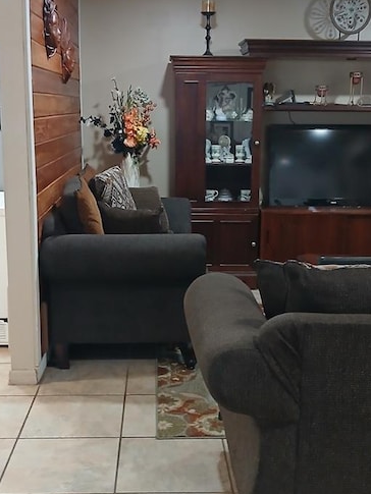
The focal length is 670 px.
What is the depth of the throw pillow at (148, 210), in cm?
462.5
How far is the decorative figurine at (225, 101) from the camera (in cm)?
514.8
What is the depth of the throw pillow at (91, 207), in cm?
356.4
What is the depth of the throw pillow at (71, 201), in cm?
364.8
